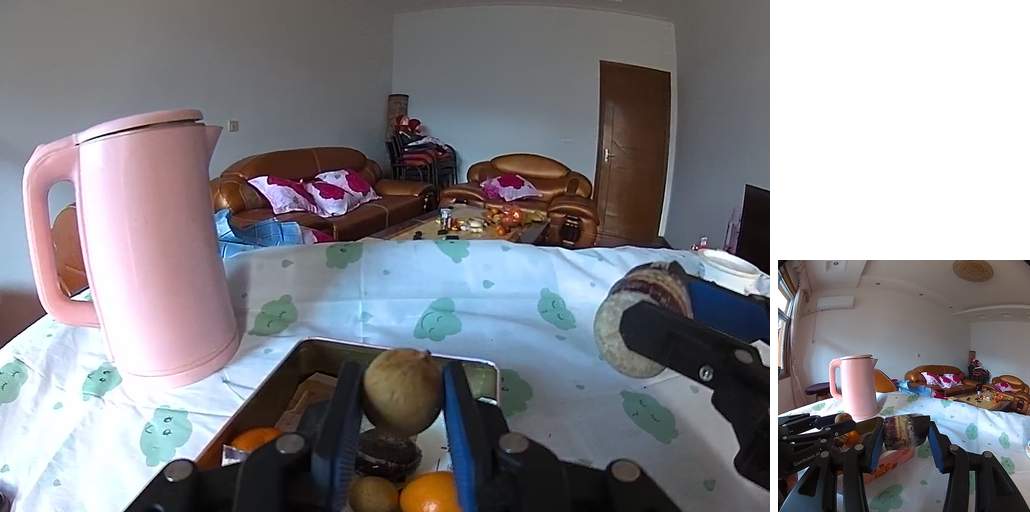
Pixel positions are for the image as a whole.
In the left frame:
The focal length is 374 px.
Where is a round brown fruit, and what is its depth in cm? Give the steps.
Pixel: (402, 398)
Endpoints: (363, 393), (443, 393)
Size in the image = 443 − 363 = 80 px
True size ≈ 2.3 cm
Depth = focal length × true size / size in the image = 374 × 2.3 / 80 = 10.8 cm
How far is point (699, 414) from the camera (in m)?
0.231
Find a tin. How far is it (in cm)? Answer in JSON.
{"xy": [477, 368], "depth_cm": 25.4}
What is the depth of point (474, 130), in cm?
414.6
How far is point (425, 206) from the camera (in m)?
3.549
